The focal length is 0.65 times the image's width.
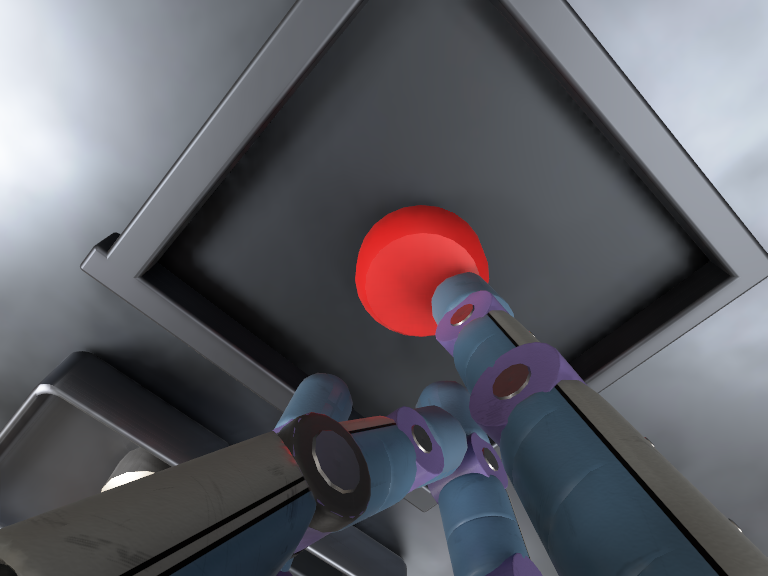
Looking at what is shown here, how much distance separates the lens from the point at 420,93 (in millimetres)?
179

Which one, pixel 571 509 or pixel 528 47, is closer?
pixel 571 509

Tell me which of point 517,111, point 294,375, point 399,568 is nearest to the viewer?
point 517,111

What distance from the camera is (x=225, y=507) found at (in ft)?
0.232

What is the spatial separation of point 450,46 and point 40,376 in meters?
0.242

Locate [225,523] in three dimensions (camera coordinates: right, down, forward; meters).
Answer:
(-0.022, 0.032, 0.069)

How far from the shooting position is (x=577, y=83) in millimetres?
161

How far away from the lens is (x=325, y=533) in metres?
0.094

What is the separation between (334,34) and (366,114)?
0.032 meters

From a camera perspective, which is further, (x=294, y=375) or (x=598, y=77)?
(x=294, y=375)

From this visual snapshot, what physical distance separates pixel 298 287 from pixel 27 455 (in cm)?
18.4

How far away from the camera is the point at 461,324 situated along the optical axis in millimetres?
137

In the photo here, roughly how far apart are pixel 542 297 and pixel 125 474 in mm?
213

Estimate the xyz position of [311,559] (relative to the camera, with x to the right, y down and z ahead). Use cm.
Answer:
(-4.0, 14.9, 28.0)

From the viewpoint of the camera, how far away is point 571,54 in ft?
0.516

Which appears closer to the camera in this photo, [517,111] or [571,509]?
[571,509]

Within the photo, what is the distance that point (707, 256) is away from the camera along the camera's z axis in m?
0.199

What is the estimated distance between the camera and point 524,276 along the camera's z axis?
210mm

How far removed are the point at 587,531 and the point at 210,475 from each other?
0.052 m

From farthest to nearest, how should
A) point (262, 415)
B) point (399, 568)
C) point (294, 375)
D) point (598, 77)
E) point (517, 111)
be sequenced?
point (399, 568) > point (262, 415) > point (294, 375) > point (517, 111) > point (598, 77)

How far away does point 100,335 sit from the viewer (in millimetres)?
239

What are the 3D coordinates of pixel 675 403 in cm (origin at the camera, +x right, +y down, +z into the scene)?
(14.1, 5.6, 24.6)

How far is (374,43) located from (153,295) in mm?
125
